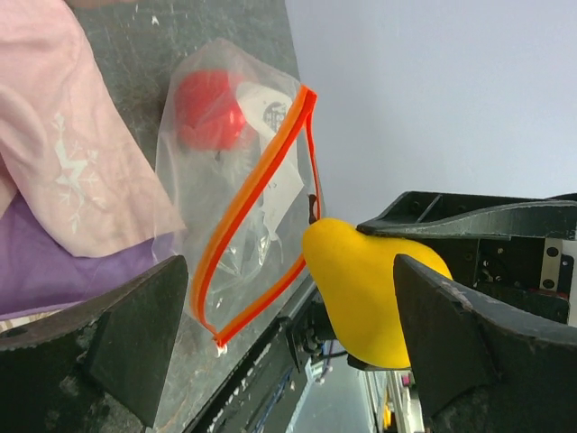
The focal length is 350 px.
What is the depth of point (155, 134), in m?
0.30
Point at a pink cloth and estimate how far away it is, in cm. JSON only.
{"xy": [88, 185], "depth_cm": 22.1}
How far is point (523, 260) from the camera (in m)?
0.23
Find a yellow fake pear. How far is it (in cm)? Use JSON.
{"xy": [349, 262], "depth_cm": 17.6}
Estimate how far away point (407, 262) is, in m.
0.13
